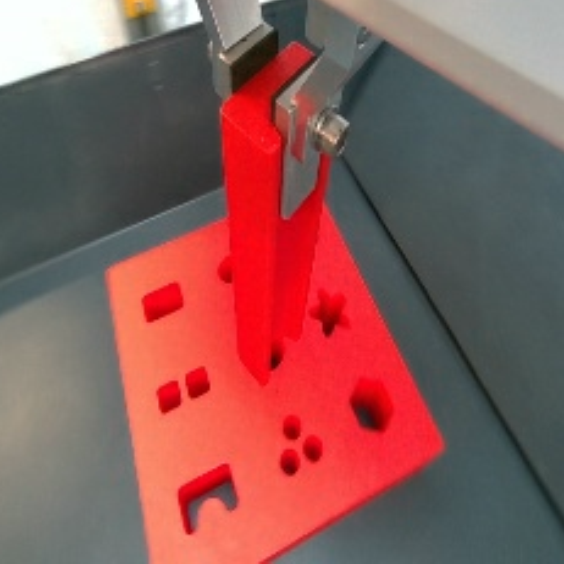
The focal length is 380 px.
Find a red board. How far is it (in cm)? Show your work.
Pixel: (340, 418)
Edges: (133, 441), (382, 321)
Apparent span = √((382 − 133)² + (441 − 321)²) = 276 px
Real span ≈ 22.6 cm
Distance from the camera = focal length × real span / apparent span = 380 × 22.6 / 276 = 31.1 cm
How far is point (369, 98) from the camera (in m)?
0.480
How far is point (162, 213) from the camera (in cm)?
46.9
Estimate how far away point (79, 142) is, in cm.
39.6
